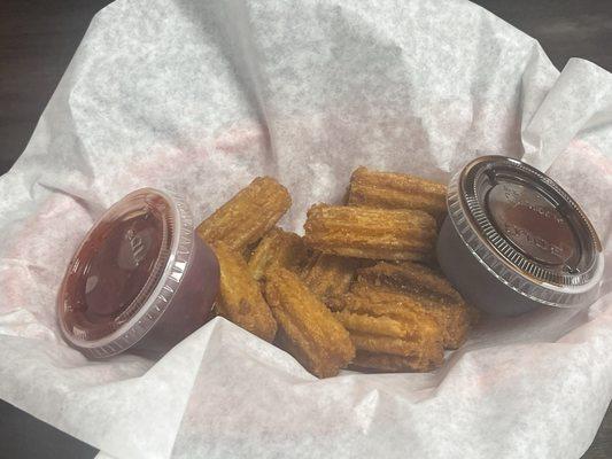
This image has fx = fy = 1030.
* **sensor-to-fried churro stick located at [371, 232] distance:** 39.0 cm
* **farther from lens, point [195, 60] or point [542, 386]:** Point [195, 60]
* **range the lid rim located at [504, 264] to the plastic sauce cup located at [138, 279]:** 12.7 cm
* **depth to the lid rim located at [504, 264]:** 35.7 cm
